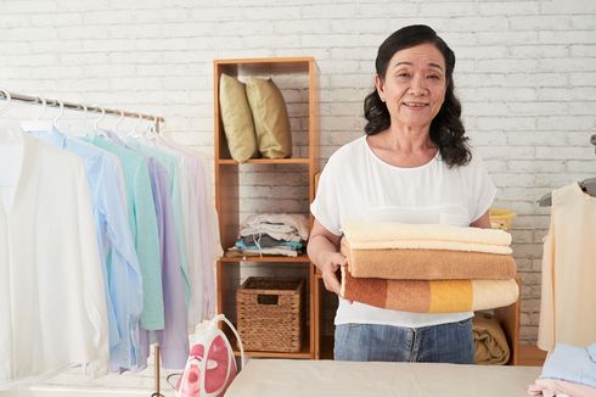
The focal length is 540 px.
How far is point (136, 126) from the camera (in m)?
2.377
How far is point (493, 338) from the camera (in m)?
2.438
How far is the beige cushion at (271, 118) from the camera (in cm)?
258.2
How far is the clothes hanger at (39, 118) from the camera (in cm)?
182.4
